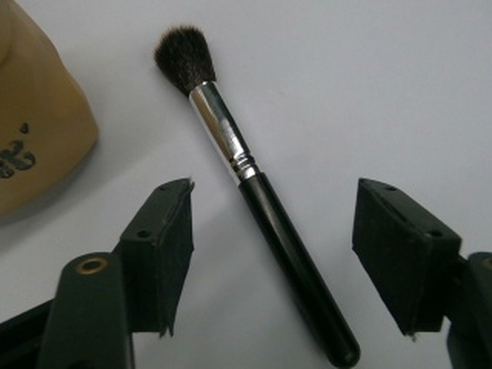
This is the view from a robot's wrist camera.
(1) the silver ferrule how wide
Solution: About 0.4 inches across.
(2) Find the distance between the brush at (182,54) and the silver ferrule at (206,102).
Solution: Close to 0.9 inches.
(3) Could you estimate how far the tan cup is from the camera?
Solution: About 3.9 inches from the camera.
